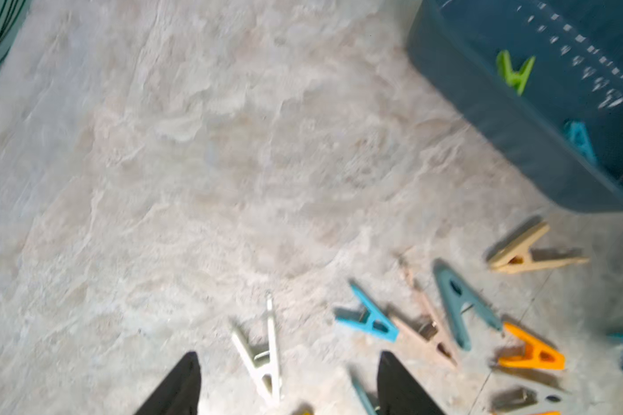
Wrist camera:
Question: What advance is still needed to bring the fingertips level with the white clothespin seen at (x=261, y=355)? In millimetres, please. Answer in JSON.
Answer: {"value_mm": 90}

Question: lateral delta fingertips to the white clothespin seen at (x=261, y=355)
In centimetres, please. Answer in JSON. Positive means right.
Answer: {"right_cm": -2.1}

